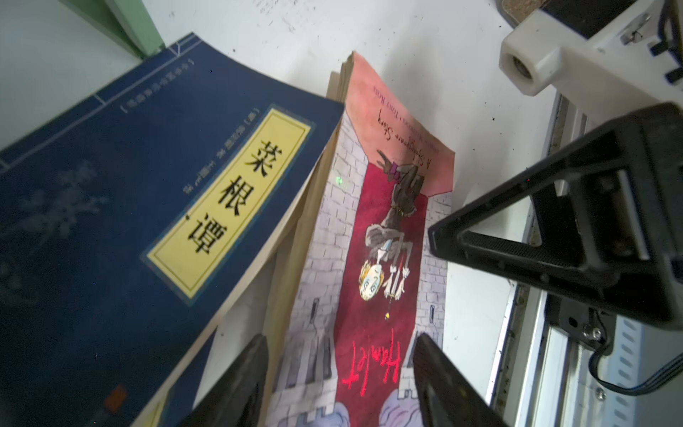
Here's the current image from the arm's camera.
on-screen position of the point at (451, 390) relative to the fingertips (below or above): below
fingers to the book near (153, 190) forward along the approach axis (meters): 0.05
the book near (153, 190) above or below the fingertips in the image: above
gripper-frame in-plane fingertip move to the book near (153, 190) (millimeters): left 93 / up 42
